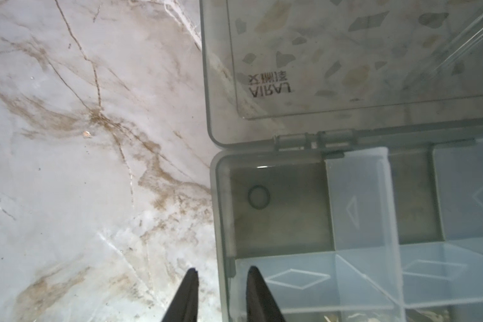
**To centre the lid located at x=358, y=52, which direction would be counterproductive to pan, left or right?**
left

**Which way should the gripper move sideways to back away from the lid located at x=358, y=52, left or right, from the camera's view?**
left

